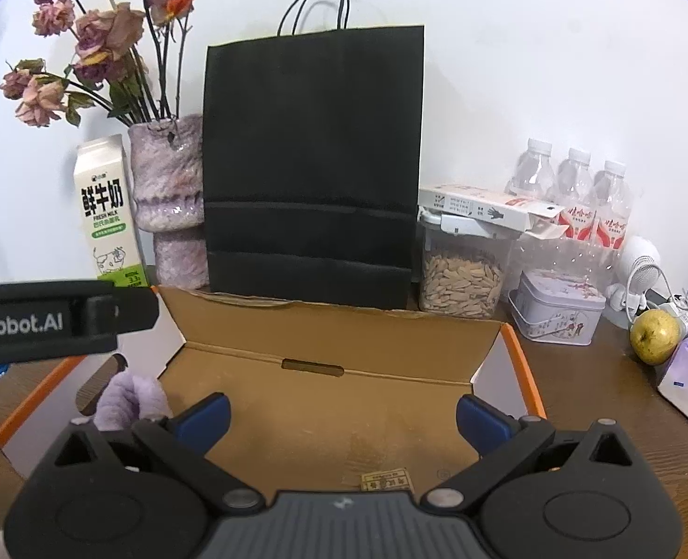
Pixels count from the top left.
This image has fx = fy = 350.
**Question:** At what distance from the camera does the small yellow packet near column 386, row 481 appear, in cm?
**Answer:** 19.0cm.

**Question:** Of the spot at column 538, row 523 and the spot at column 460, row 73, is the latter farther from the camera? Reply YES or NO.
**Answer:** YES.

**Question:** Estimate, in the real 3D scene, the distance from the spot at column 459, row 442 to the spot at column 585, row 287. Measure in cm.
**Answer:** 26.5cm.

**Question:** Which is closer: the spot at column 396, row 390, the spot at column 459, row 442?
**Answer:** The spot at column 459, row 442.

